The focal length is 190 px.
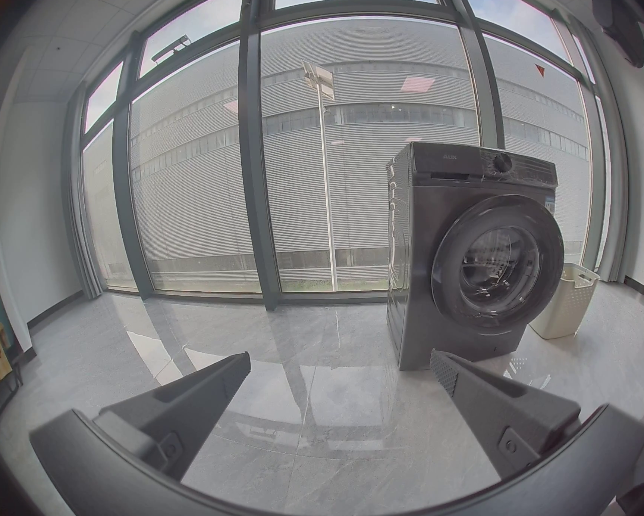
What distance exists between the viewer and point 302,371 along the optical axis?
76.2cm

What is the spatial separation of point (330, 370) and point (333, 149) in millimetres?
1151

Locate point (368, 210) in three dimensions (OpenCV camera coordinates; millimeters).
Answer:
(278, -287, 1124)

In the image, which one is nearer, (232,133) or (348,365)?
(348,365)

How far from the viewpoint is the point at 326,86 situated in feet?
3.021

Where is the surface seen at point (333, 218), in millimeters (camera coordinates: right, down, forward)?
(72, -244, 1172)

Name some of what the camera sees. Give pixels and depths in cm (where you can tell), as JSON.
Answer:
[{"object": "basket", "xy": [568, 299]}, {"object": "machine", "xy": [473, 254], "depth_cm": 52.4}]

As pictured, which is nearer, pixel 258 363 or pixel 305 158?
pixel 258 363

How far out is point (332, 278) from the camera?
1.290 m

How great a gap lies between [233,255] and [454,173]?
1366 mm

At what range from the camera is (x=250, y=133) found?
954 millimetres

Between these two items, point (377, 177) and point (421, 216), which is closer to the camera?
point (421, 216)

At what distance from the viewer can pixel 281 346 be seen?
3.048ft

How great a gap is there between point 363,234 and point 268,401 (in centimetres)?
99.8

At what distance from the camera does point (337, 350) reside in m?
0.870

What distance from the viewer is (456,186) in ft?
1.451

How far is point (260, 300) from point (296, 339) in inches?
19.81

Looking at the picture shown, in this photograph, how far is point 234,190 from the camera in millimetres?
1180
